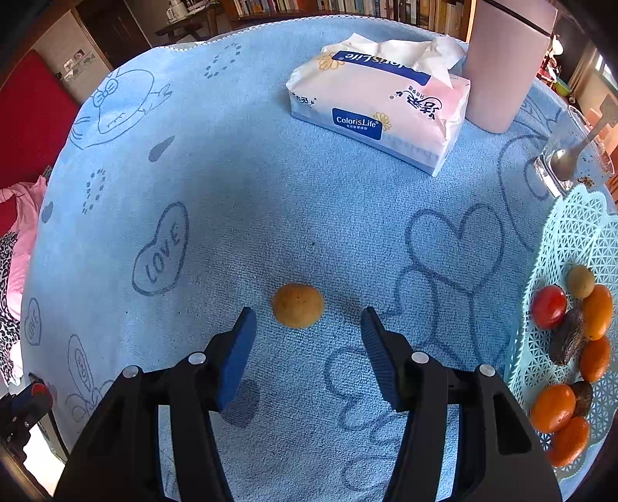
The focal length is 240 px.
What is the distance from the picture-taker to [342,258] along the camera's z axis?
13.9 centimetres

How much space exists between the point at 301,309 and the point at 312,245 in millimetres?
44

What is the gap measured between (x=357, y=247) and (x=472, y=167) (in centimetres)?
11.4

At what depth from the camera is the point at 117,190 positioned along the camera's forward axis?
201 millimetres

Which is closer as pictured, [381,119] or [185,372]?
[185,372]

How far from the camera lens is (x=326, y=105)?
0.468ft

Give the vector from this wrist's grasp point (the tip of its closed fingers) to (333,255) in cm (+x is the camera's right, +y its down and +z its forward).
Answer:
(1.5, -3.5, 1.1)

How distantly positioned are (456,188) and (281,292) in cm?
13.3

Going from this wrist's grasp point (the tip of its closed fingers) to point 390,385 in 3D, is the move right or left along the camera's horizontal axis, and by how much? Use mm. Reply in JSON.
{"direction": "right", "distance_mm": 29}

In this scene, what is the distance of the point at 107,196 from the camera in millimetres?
202

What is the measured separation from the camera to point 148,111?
246mm

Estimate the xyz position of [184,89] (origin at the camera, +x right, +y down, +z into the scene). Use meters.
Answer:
(-0.169, -0.226, 0.238)

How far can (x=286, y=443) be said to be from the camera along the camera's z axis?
4.40 inches

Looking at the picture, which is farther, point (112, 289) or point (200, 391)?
point (112, 289)

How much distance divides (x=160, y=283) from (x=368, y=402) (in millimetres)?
167

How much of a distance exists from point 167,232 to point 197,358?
0.434ft

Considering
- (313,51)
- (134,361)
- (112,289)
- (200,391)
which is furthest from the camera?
(313,51)

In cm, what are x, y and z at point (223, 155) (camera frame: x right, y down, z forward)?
(-7.0, -8.2, 18.0)

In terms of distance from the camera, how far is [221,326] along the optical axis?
0.141 m

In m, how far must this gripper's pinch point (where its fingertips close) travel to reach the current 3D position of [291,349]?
0.022

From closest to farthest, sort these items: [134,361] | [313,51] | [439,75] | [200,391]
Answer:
[200,391] < [439,75] < [134,361] < [313,51]

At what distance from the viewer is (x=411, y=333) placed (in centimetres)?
12.0

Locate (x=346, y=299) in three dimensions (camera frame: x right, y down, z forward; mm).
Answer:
(23, 26, 132)

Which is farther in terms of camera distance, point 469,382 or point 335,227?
point 335,227

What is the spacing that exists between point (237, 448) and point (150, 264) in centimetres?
15.5

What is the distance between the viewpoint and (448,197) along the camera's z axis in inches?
5.29

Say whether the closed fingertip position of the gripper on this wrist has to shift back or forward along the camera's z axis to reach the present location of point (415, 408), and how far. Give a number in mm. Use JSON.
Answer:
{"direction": "back", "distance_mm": 76}
